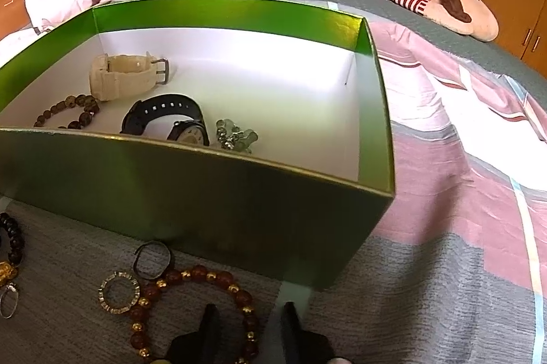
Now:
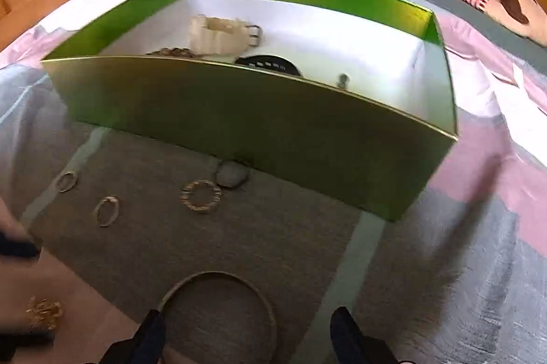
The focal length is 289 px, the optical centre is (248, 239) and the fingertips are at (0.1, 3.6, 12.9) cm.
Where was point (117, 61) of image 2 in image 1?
[2, 135]
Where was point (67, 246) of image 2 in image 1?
out of view
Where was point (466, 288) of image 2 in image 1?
[422, 355]
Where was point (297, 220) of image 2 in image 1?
[222, 311]
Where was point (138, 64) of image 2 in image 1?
[25, 138]
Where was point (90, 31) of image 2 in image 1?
out of view
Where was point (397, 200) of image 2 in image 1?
[327, 266]
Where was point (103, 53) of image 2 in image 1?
[7, 108]
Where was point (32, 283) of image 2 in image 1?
out of view
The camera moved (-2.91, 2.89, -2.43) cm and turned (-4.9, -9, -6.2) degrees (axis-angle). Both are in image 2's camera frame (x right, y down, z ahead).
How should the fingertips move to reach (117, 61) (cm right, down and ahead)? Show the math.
Same point in image 1: (2, 135)
Lens distortion: too large to triangulate
Depth: about 12.8 cm
Right of the camera: about -7.4 cm
Down from the camera: about -10.1 cm
From the fingertips = (right, down, depth) - fingertips = (-7.4, -10.1, 12.8) - (0.1, 3.6, 12.9) = (-7.5, -13.7, -0.1) cm
If I closed now, would that point be between the fingertips? no
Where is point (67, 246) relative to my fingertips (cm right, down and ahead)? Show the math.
Same point in image 1: out of view, so can't triangulate
Depth: about 15.9 cm
Right of the camera: about -11.6 cm
Down from the camera: about 0.5 cm
From the fingertips = (right, down, depth) - fingertips = (-11.6, 0.5, 15.9) - (0.1, 3.6, 12.9) = (-11.7, -3.1, 3.0) cm
If I closed now, would that point be between the fingertips? no
